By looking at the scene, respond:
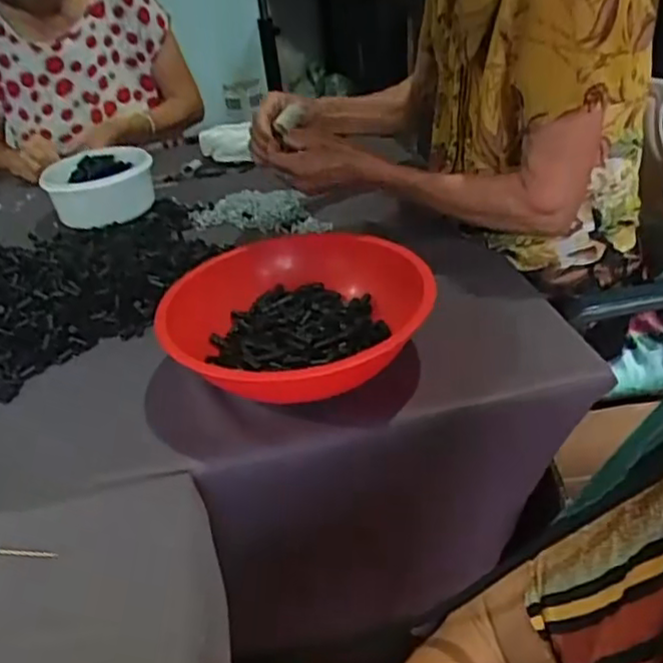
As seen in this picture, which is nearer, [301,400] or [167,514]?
[167,514]

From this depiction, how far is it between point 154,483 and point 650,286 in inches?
21.50

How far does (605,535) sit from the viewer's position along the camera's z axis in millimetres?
278

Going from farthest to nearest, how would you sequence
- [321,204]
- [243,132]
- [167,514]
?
[243,132], [321,204], [167,514]

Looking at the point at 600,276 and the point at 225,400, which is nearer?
the point at 225,400

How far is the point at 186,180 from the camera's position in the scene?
1.139m

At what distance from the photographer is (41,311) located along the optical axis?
73.8 cm

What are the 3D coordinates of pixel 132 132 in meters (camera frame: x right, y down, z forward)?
(-0.381, -0.381, 1.311)

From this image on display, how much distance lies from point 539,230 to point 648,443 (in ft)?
1.704

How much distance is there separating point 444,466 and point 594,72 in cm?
37.6

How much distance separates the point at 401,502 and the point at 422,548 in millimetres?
66

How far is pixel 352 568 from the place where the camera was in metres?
0.664

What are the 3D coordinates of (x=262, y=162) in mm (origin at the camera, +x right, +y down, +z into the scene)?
(-84, -207, 838)

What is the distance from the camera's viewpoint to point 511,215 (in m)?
0.717

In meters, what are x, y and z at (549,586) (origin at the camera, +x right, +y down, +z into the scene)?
(0.097, 0.113, 0.304)

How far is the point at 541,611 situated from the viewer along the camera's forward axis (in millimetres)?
303

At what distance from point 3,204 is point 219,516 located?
776mm

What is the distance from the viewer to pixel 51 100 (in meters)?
1.263

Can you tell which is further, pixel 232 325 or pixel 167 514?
pixel 232 325

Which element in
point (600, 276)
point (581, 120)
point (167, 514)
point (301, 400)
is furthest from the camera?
point (600, 276)

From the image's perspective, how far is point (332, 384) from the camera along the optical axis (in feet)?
1.802

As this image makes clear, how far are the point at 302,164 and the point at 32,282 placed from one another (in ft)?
1.077

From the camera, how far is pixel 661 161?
2.745 ft
